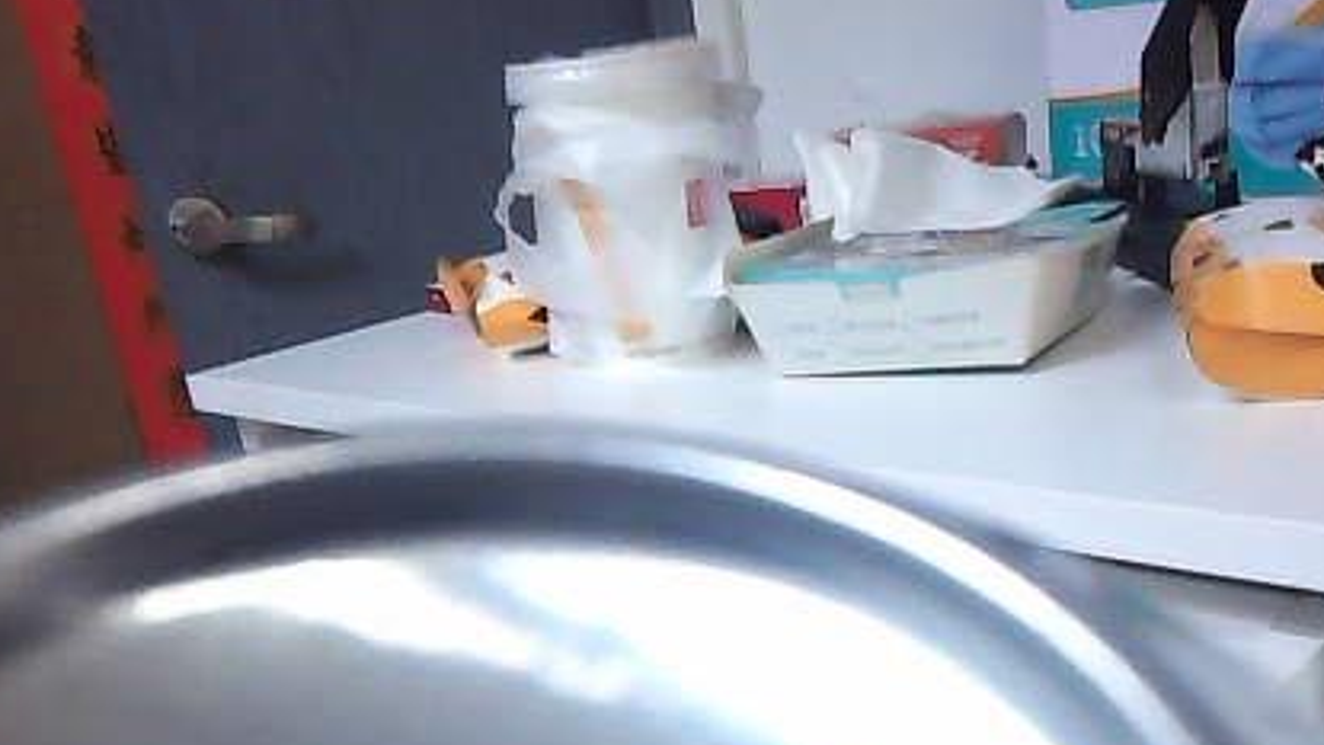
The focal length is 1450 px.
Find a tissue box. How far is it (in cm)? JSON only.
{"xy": [922, 298], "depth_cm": 53.3}
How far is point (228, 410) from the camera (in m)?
0.717
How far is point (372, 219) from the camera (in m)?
1.347
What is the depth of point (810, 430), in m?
0.506
